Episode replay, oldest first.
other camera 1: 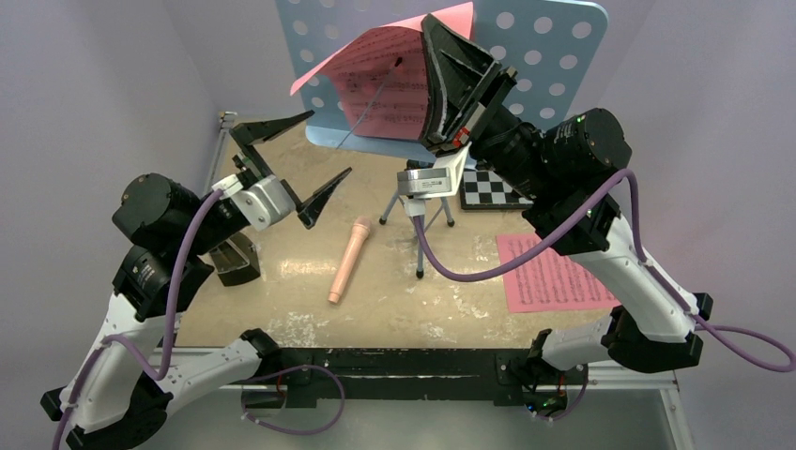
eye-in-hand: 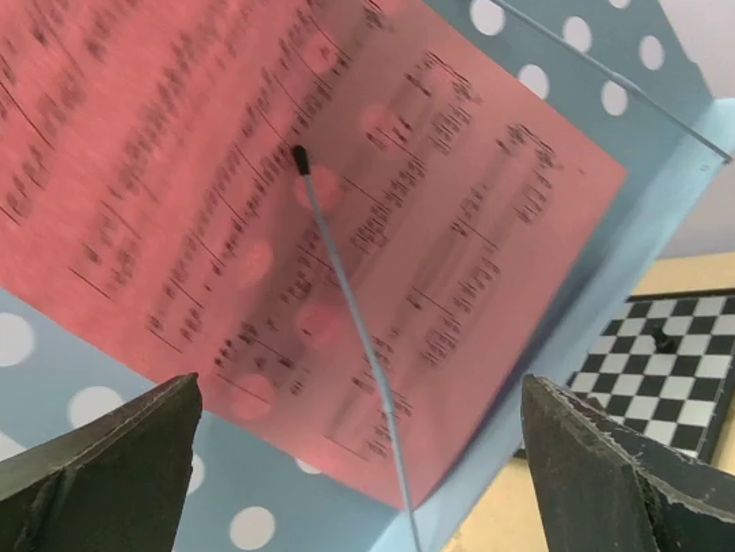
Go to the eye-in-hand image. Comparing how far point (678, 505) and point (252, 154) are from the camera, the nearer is point (678, 505).
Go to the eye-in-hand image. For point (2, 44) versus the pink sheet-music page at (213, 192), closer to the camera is point (2, 44).
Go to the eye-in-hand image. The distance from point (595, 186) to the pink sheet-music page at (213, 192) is 0.206 meters.
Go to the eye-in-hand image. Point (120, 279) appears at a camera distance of 0.220 meters.
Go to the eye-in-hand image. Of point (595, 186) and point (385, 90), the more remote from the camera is point (595, 186).
